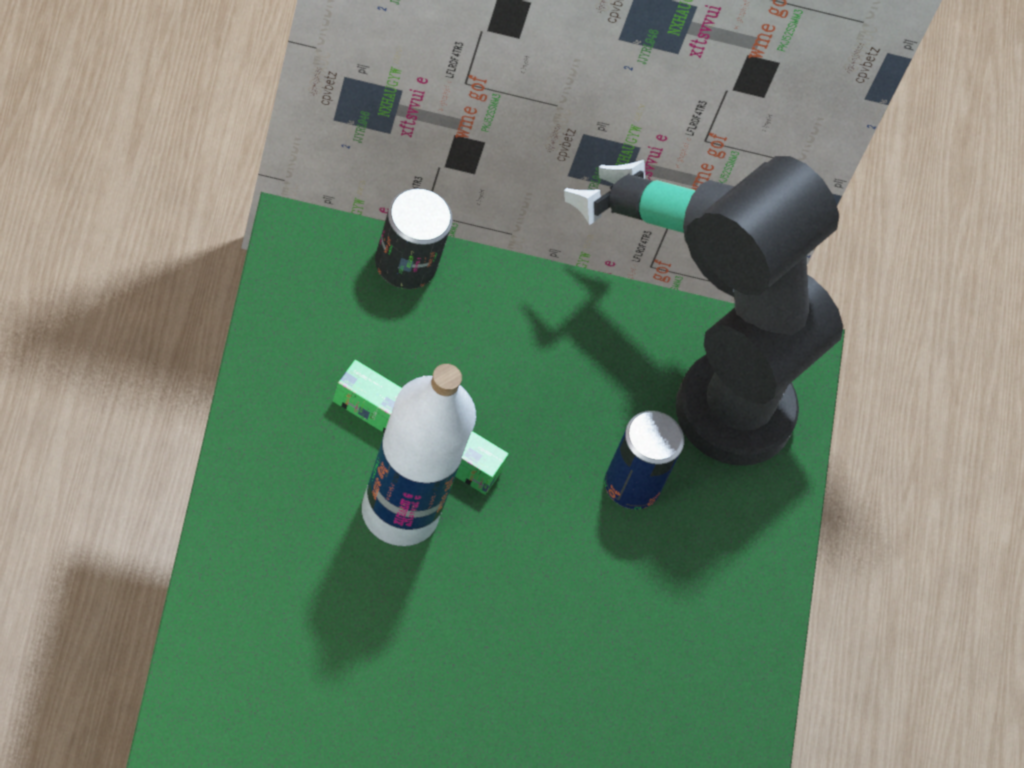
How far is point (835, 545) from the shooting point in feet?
15.05

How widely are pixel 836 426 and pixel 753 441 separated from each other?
82.8cm

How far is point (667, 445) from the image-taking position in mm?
3745

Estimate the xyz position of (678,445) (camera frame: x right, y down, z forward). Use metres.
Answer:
(0.185, 0.068, 3.748)

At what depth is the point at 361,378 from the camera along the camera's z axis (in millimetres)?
3803

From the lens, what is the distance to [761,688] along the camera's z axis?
3759mm

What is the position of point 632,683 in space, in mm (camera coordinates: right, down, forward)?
(133, 331, 3732)

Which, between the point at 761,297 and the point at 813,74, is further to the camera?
the point at 813,74

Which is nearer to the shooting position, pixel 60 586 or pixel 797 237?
pixel 797 237

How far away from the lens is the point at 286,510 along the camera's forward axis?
375.6 cm

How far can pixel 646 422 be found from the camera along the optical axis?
375.5cm

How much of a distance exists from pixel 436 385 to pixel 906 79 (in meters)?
1.69

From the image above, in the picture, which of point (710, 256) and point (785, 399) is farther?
point (785, 399)

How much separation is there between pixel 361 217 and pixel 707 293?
74.3 centimetres

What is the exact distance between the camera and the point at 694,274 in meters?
4.52

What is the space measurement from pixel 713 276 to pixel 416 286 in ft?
1.24

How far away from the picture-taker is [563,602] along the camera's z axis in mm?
3764
